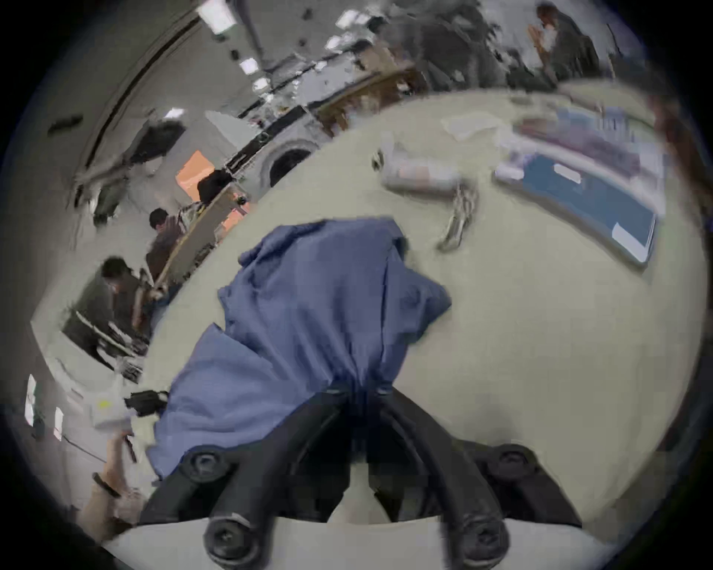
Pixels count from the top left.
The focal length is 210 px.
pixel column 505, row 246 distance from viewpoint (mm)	114
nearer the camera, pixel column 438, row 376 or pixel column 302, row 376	pixel column 438, row 376
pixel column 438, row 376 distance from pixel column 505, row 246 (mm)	92
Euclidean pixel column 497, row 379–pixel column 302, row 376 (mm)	110
